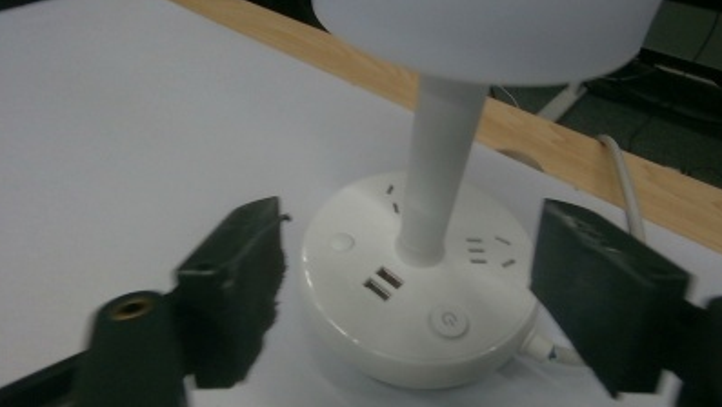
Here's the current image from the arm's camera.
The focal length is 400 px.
### If you measured from the camera, would the point at x=99, y=106 or the point at x=602, y=297 be closer? Reply in plain English.
The point at x=602, y=297 is closer.

### Camera-to-point at x=530, y=191 range? Reply in plain English.
Estimated at 26 centimeters.

### Compute the depth of the point at x=213, y=220 in camera coordinates. Reply in plain English.
The point at x=213, y=220 sits about 24 centimeters away.

### the depth at the point at x=39, y=13? Reply in plain English.
44 centimeters or so.

